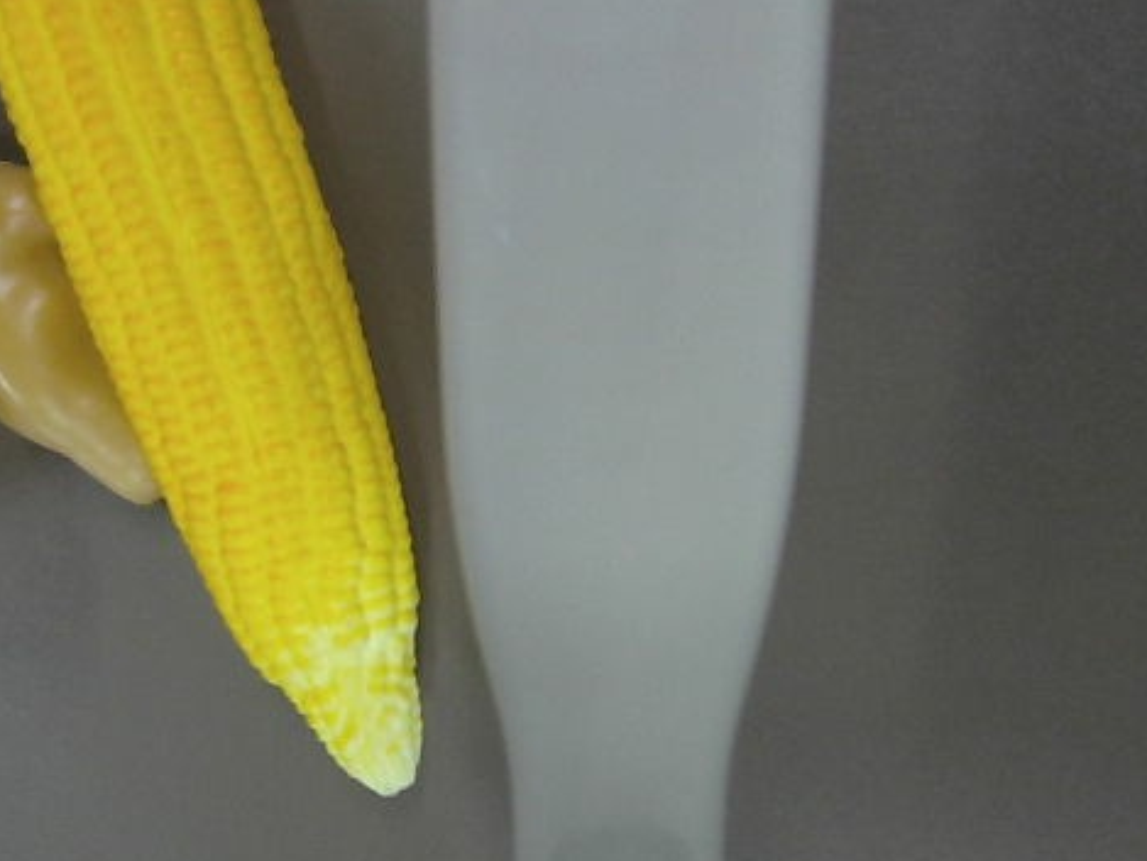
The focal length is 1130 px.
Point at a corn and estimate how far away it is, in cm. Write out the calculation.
Pixel: (121, 23)
Edges: (116, 379), (352, 288)
Apparent size = √((352 − 116)² + (379 − 288)²) = 253 px
Real size ≈ 4.8 cm
Distance = focal length × real size / apparent size = 1130 × 4.8 / 253 = 21.4 cm
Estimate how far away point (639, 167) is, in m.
0.117
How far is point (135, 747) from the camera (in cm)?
28.8
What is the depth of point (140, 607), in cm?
27.7
